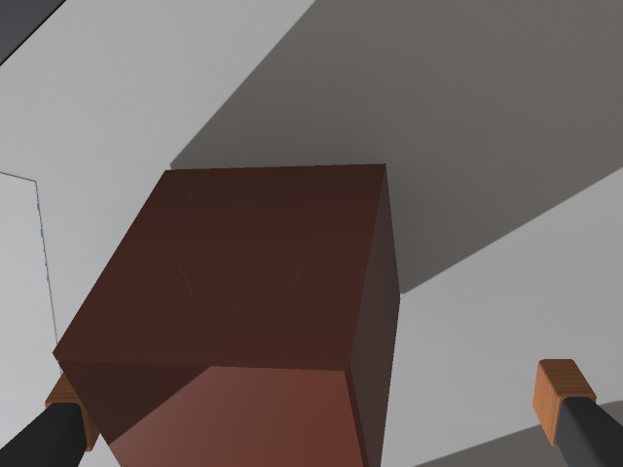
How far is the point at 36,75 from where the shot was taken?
15.2cm

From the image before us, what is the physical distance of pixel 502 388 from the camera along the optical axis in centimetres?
19.1

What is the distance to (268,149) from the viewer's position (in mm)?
153

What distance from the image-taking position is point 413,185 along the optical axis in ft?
0.498

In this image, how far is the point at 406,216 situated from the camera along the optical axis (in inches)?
6.21

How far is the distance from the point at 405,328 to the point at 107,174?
8.7 centimetres

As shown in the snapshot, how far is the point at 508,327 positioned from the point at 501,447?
5.5 cm

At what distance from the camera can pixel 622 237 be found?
15.0cm

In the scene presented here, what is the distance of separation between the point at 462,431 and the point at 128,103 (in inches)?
5.44

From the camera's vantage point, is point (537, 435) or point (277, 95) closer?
point (277, 95)

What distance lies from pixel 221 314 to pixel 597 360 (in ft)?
0.362

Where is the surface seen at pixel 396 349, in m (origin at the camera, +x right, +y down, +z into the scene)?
(0.024, 0.033, 0.189)

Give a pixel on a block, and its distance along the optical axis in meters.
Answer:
[244, 321], 0.117 meters

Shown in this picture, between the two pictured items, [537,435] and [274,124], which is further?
[537,435]

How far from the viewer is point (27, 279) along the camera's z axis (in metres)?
0.198

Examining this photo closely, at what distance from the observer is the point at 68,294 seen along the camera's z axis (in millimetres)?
199

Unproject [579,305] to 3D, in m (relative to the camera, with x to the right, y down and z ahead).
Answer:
(0.067, 0.018, 0.166)
